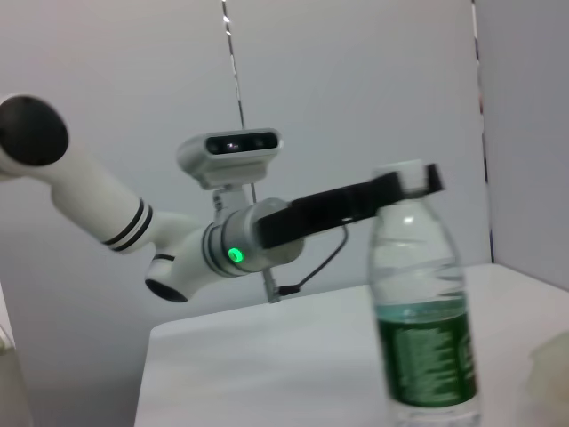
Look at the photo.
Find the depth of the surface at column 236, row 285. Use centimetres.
89.0cm.

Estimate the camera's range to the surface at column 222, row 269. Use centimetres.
51.2cm.

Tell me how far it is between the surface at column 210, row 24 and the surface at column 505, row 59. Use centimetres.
44.4cm.

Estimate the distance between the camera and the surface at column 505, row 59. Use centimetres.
81.3cm.

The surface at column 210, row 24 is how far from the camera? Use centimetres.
81.1cm.

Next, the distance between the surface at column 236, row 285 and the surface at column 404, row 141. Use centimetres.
36.5cm.

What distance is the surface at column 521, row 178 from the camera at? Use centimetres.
83.1cm.

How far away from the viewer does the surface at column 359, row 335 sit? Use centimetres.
71.1cm.

